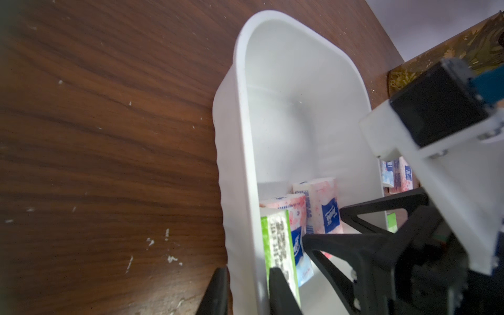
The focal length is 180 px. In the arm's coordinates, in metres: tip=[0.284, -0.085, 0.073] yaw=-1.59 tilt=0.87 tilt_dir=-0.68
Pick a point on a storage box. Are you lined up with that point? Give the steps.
Storage box: at (275, 82)
Going straight down, the gripper lands at: (252, 269)
Gap right in the picture ≈ 0.055 m
Gap up in the picture ≈ 0.147 m
Picture right, in the arm's axes = (cos(yaw), sin(yaw)) = (cos(-1.59), sin(-1.59)) = (-0.019, -1.000)
Picture up, in the arm's axes = (-sin(yaw), cos(yaw)) = (1.000, -0.019)
Move = gap right · picture right + gap up · picture up = 0.055 · (-0.019, -1.000) + 0.147 · (1.000, -0.019) = (0.146, -0.058) m
New position = tip + move = (0.284, -0.085) + (0.146, -0.058) = (0.430, -0.143) m
Length of the move = √(0.146² + (-0.058)²) = 0.157 m
Lined up (within 0.02 m)? 0.157 ≥ 0.02, so no
